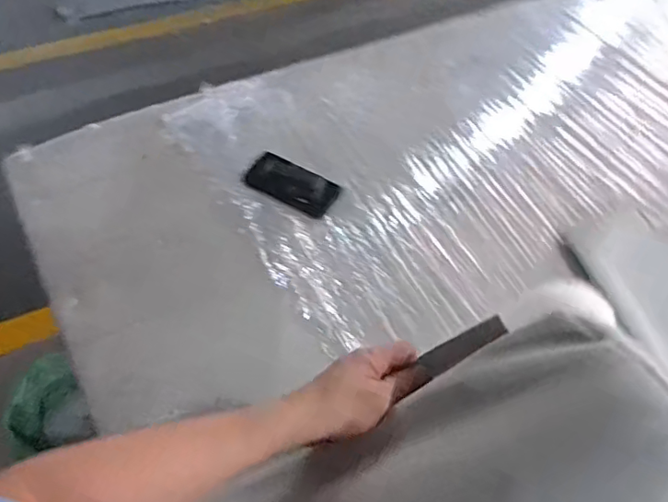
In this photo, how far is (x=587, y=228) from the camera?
105.1 centimetres

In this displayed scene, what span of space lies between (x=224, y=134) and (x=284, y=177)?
0.479 ft

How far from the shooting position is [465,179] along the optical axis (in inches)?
42.51

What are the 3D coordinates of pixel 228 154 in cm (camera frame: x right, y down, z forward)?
(-19.6, -17.3, 102.6)

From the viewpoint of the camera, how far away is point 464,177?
3.552ft

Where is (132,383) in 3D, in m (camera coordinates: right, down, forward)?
(-0.274, 0.180, 0.727)

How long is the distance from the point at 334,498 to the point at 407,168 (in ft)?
2.357

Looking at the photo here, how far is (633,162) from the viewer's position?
115.7cm

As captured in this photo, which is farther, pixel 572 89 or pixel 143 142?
pixel 572 89

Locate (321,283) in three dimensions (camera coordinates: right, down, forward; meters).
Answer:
(-0.023, 0.051, 0.874)

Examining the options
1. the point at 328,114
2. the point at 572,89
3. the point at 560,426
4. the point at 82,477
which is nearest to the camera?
the point at 82,477

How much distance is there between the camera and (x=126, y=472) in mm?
374

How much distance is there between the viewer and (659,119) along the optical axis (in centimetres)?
126.9

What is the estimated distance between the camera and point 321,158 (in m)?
1.046

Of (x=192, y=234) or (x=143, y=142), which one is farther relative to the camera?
(x=143, y=142)

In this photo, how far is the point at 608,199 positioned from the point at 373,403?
0.775 m

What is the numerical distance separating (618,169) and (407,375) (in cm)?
81.7

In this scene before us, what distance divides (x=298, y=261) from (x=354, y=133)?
1.034 ft

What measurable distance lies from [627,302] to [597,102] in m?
0.474

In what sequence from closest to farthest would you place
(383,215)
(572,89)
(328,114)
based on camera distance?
(383,215) < (328,114) < (572,89)

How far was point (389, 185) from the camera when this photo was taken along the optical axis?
1.028 m

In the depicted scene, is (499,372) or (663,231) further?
(663,231)

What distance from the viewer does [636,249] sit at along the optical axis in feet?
3.345
